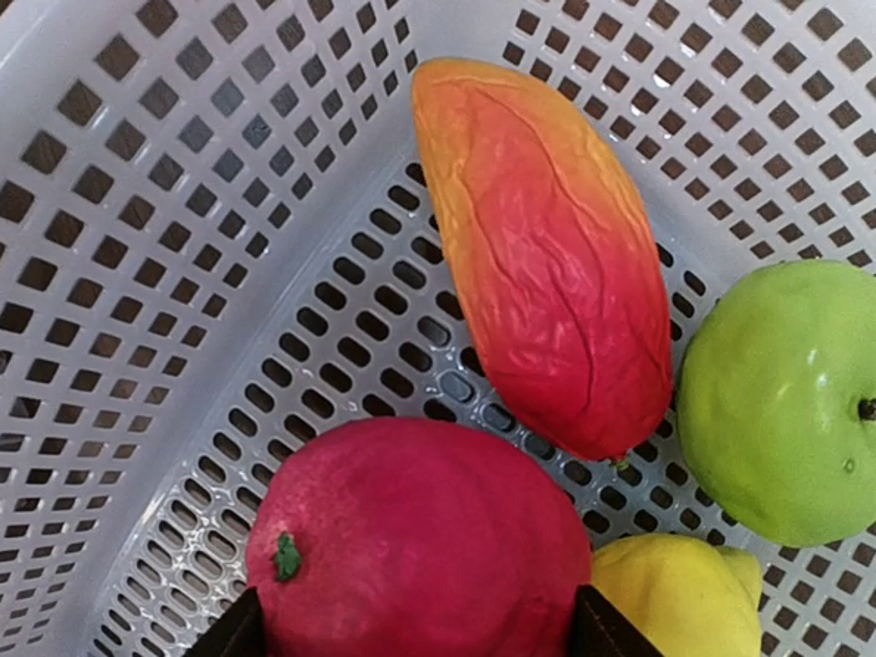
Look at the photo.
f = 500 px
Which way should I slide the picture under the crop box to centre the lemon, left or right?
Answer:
left
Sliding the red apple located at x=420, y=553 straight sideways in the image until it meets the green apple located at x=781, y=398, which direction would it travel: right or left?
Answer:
right
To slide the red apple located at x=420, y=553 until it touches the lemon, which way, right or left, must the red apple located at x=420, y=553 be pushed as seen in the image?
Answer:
right
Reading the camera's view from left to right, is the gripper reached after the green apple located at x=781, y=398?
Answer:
no
